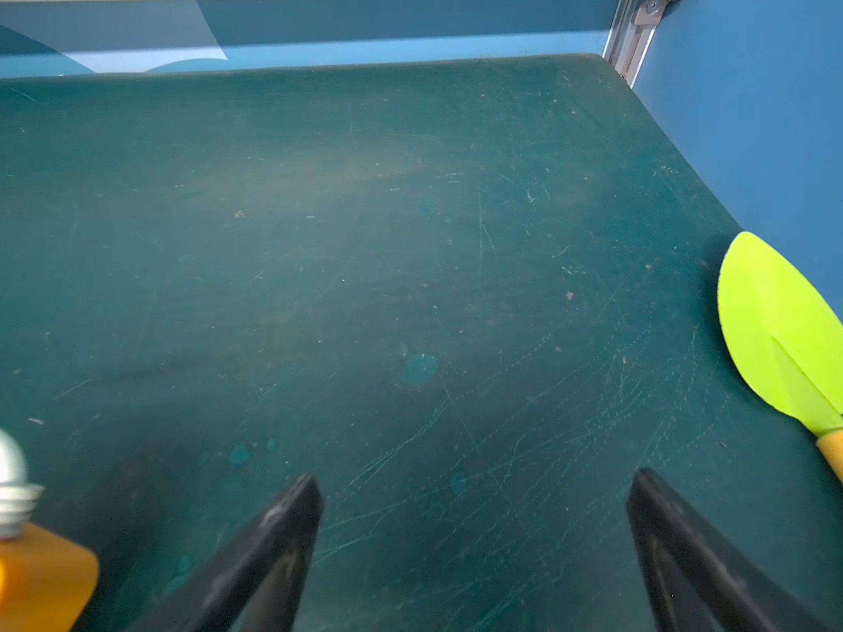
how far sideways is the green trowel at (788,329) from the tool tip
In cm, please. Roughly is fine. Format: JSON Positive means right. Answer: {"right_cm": 19}
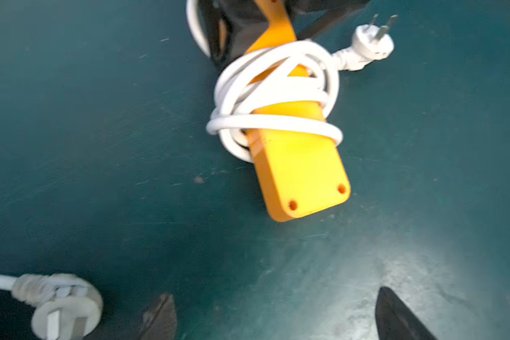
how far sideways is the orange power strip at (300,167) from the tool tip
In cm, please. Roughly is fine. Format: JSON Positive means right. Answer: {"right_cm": 2}
